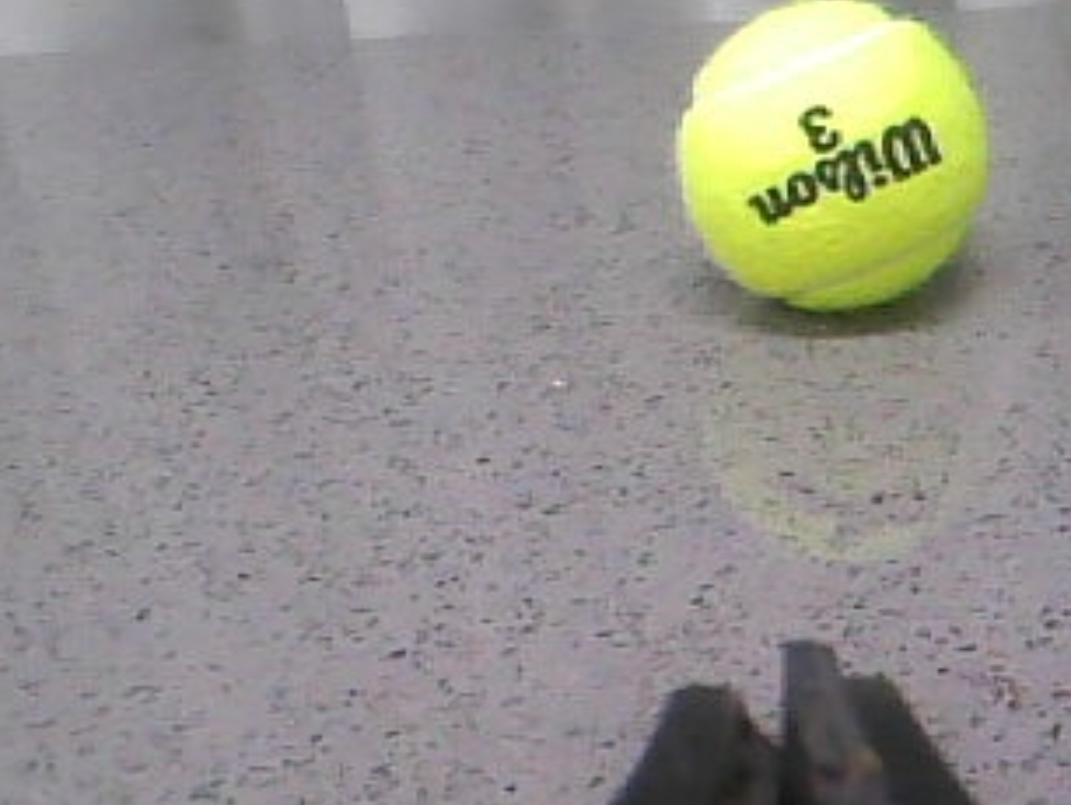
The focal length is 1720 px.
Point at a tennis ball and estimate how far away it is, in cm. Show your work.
Location: (838, 152)
Edge pixels: (677, 154), (988, 154)
Apparent size = 988 − 677 = 311 px
True size ≈ 6.3 cm
Distance from the camera = focal length × true size / apparent size = 1720 × 6.3 / 311 = 34.8 cm
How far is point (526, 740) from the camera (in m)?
0.243
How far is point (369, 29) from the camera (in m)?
0.613
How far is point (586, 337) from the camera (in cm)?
37.0
